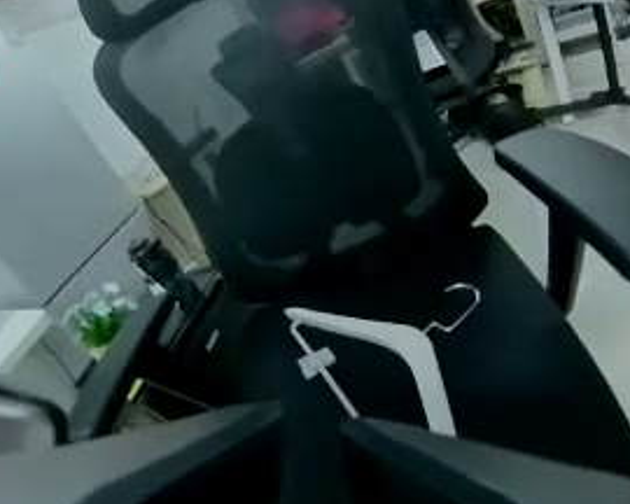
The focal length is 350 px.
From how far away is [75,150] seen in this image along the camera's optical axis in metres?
1.018

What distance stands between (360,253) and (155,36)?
47.9 centimetres

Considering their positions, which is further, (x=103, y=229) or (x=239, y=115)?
(x=103, y=229)

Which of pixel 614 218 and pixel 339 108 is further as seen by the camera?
pixel 339 108

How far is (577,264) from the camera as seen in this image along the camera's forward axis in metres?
0.349

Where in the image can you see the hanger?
[421, 360]

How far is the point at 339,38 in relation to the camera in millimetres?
429

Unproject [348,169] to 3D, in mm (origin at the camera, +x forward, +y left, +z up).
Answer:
(516, -51, 124)

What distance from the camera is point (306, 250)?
0.599m

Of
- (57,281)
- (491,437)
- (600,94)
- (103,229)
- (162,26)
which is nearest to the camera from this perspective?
(491,437)

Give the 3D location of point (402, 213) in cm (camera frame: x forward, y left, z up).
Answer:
(54.7, -13.8, 6.0)

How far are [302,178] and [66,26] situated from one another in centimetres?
164.8

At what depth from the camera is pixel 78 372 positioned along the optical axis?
100.2cm

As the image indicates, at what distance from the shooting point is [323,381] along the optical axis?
1.544ft

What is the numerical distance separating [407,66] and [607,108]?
158.2 centimetres

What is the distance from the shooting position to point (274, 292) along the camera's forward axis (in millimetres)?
647

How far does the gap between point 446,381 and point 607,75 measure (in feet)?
5.247

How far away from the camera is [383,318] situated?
1.644 ft
